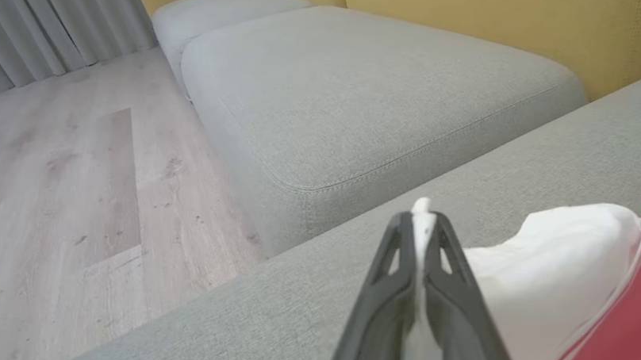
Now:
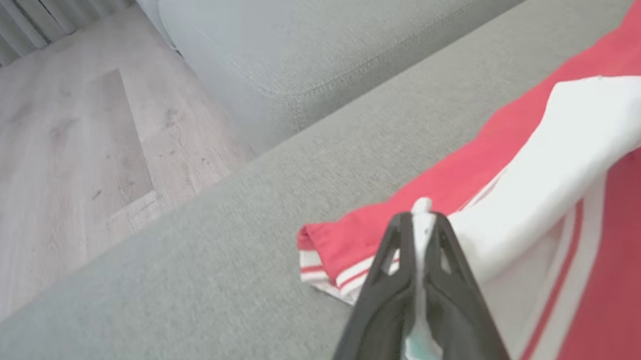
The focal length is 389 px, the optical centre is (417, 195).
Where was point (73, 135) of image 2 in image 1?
[70, 170]
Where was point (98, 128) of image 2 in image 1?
[97, 168]
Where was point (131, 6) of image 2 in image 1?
[154, 48]
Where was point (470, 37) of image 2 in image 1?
[496, 163]
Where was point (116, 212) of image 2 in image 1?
[96, 262]
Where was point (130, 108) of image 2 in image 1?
[133, 151]
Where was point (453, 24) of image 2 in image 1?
[474, 134]
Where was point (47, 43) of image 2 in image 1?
[65, 71]
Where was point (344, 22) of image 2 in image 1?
[366, 119]
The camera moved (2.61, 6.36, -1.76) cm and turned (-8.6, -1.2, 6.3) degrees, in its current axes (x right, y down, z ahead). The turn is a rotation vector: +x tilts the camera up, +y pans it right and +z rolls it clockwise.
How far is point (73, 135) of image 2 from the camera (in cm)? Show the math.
In image 1: (70, 170)
Lens distortion: too large to triangulate
Depth by eye: about 136.3 cm
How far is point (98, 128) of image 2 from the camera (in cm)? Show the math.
In image 1: (97, 168)
Lens distortion: too large to triangulate
Depth by eye: about 135.0 cm
